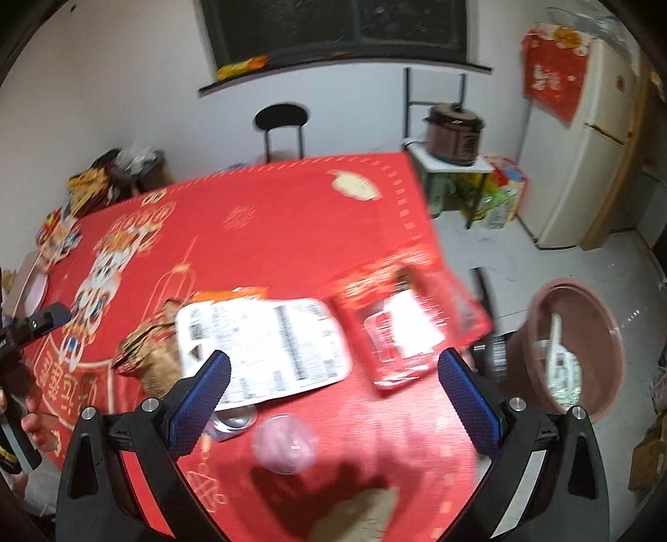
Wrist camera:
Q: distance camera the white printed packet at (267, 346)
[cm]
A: Around 24.5 cm.
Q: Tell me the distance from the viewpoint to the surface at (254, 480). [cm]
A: Around 19.5 cm.
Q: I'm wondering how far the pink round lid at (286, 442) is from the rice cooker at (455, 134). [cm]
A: Around 118.8 cm.
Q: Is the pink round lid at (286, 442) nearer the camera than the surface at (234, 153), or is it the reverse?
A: The pink round lid at (286, 442).
